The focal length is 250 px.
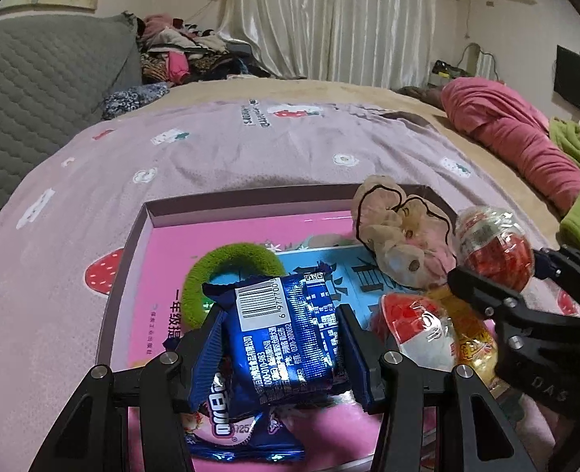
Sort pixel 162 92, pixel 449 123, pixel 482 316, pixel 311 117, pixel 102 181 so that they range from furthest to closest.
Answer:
pixel 162 92, pixel 449 123, pixel 311 117, pixel 102 181, pixel 482 316

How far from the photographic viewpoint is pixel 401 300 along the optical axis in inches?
4.95

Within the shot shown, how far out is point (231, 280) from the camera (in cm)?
18.4

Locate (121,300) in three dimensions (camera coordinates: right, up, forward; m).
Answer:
(-0.118, -0.045, 0.143)

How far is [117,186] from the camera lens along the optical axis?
0.27 m

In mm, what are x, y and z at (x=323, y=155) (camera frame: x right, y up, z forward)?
(48, 113, 336)

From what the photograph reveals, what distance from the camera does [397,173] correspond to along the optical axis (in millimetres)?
309

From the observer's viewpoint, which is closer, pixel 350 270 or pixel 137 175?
pixel 350 270

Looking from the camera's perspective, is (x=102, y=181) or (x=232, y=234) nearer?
(x=232, y=234)

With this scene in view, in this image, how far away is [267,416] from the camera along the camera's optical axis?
0.327 ft

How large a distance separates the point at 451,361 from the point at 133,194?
13.18 inches

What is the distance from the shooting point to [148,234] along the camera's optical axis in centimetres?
20.5

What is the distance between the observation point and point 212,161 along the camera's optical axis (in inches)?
12.14

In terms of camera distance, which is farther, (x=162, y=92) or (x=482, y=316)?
(x=162, y=92)

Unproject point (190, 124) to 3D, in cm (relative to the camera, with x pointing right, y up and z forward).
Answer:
(-19.7, 22.5, 43.8)

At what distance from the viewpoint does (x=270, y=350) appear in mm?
95

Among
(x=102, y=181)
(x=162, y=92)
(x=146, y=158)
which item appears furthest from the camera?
(x=162, y=92)

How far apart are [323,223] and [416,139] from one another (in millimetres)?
380

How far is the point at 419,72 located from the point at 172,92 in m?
2.68

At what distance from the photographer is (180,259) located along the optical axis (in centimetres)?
19.4

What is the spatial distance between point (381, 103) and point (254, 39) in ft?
5.43

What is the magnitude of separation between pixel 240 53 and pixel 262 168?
1901mm

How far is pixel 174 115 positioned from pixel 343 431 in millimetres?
633
